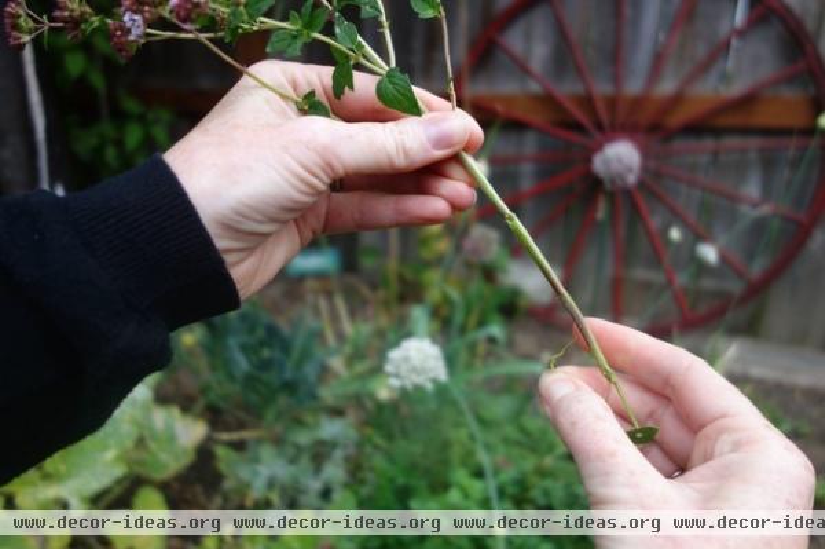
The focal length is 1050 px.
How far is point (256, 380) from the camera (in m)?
1.790
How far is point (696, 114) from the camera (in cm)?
242.1
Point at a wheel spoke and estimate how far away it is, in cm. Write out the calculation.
Location: (730, 146)
Edges: (645, 150), (817, 139)
Span in pixels = sqrt((817 - 645)^2 + (150 - 139)^2) = 172 px
Real span ≈ 40.0 cm
Depth = focal length * real span / span in pixels = 1050 * 40.0 / 172 = 244.2 cm
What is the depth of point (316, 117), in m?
1.140
